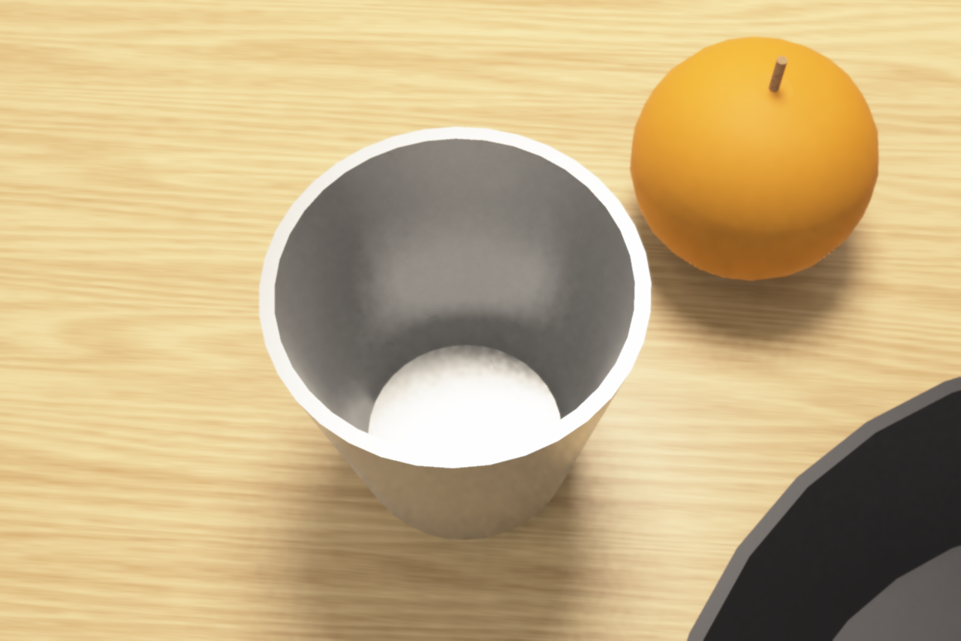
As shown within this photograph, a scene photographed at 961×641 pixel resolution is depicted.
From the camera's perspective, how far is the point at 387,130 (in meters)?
0.361

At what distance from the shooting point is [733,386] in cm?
32.0

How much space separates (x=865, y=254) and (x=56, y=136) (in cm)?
23.6

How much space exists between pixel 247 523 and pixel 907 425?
15.8 centimetres

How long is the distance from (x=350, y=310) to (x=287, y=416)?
0.046 meters

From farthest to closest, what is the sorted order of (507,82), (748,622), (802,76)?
(507,82) > (802,76) > (748,622)

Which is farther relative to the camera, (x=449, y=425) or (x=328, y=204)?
(x=449, y=425)

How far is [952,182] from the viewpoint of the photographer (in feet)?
1.146

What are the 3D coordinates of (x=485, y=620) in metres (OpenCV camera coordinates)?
(0.001, 0.072, 0.292)

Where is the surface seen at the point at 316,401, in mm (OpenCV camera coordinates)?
(-31, 16, 234)

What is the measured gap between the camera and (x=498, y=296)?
304 mm

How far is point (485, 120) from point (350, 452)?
150mm

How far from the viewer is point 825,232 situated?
299 mm

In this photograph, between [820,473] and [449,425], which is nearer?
[820,473]

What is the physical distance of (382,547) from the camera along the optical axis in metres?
0.301

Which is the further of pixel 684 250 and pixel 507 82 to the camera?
pixel 507 82

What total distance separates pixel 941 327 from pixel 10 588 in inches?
9.74

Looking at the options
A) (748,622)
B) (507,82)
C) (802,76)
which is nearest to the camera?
(748,622)

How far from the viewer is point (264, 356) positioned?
326 mm

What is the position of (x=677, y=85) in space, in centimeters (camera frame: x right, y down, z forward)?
(4.9, -5.8, 30.4)

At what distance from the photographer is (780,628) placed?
0.878ft

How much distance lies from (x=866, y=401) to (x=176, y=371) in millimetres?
181

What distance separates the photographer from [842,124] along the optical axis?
29.3 centimetres
